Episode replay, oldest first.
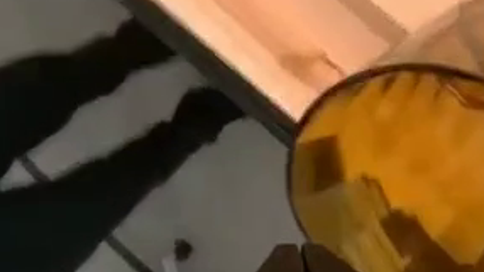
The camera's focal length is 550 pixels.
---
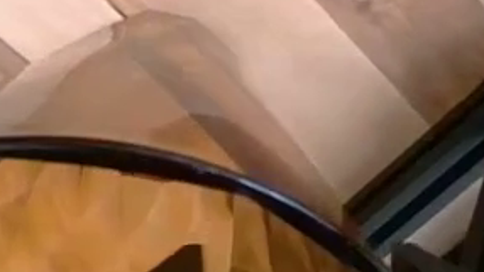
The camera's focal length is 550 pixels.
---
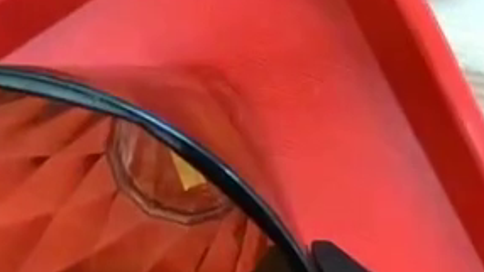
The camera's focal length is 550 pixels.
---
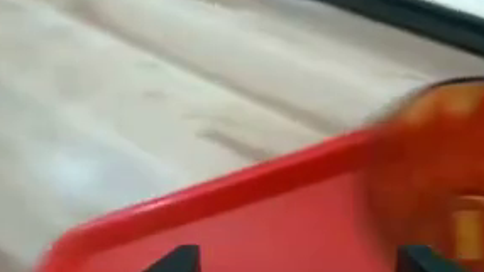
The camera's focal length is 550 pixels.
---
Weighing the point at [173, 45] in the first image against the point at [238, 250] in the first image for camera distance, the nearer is the point at [173, 45] in the first image.
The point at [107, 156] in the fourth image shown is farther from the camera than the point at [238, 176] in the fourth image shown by 0.08 metres.
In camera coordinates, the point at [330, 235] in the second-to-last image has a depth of 0.22 metres.
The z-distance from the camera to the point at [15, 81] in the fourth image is 0.57 metres.
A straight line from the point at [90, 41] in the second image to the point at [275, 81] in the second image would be 0.07 metres long.
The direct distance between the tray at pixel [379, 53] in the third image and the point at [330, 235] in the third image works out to 0.08 metres.
